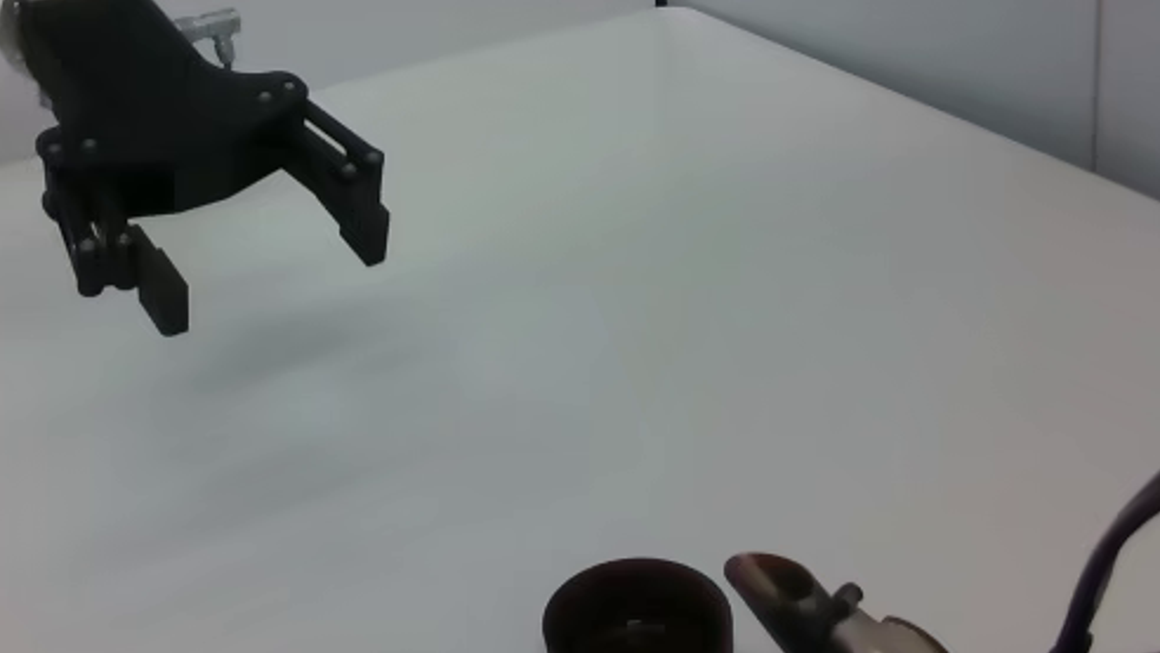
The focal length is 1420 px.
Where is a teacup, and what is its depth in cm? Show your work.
Pixel: (637, 640)
Opposite edges: (548, 650), (732, 650)
Size in the image = 732 - 548 = 184 px
Physical size: about 4.9 cm
Distance from the camera = focal length * physical size / size in the image = 1420 * 4.9 / 184 = 37.8 cm
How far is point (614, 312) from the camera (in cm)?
60.4
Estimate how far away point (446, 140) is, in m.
0.82
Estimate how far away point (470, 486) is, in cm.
50.2
